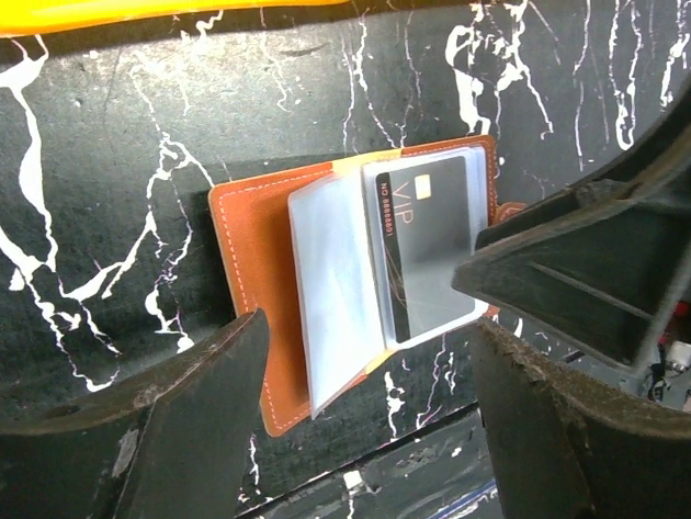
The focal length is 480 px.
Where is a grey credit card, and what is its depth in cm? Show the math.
Pixel: (421, 192)
Edge pixels: (419, 165), (438, 326)
Span in pixels = √((438 − 419)² + (326 − 165)²) = 162 px
Real span ≈ 8.4 cm
Depth = focal length × real span ÷ span in pixels = 480 × 8.4 ÷ 162 = 24.9 cm
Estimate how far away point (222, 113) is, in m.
0.187
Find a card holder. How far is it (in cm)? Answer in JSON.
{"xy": [247, 200], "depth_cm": 18.5}
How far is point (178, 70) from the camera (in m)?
0.176
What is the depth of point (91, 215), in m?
0.172
